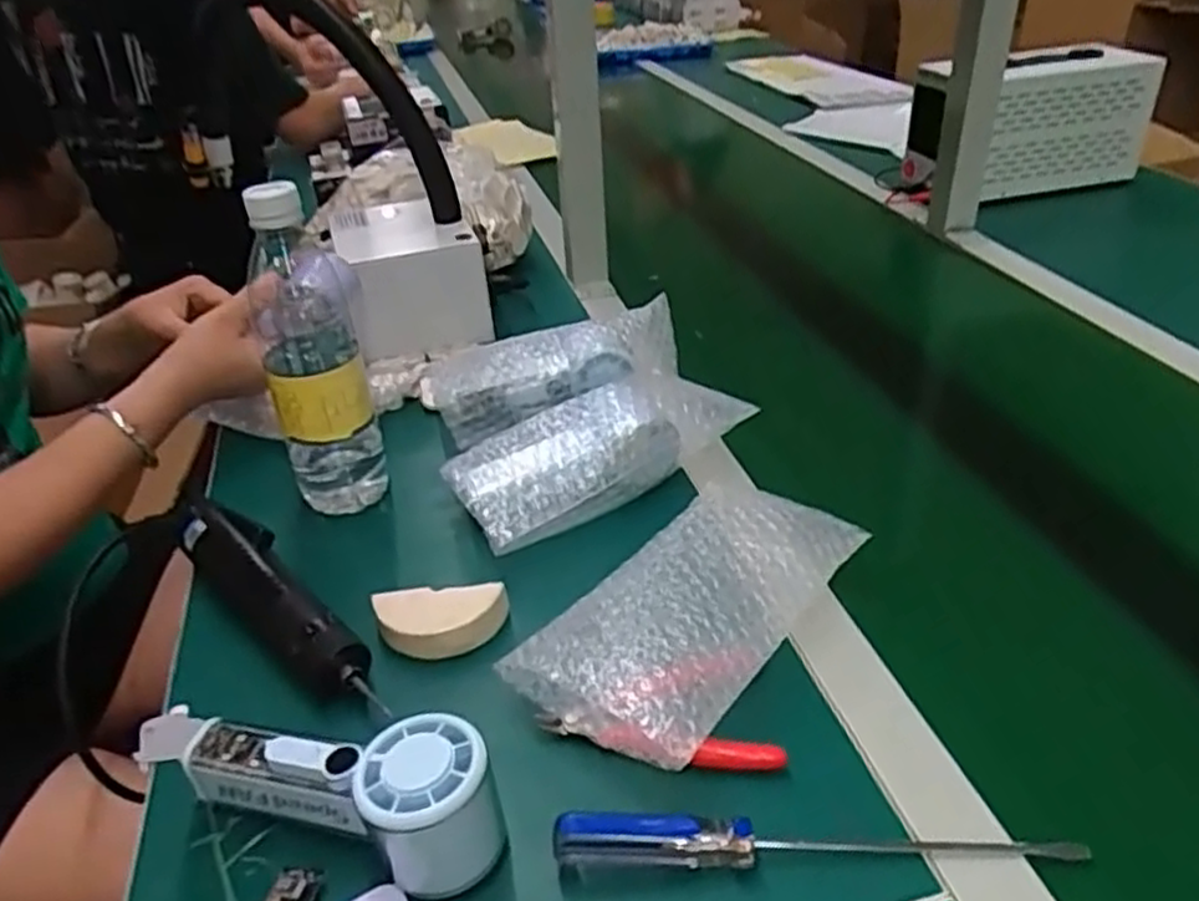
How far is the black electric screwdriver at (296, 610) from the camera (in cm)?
52.5
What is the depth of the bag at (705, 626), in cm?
49.6
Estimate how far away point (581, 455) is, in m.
0.58
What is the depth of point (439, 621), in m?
0.50
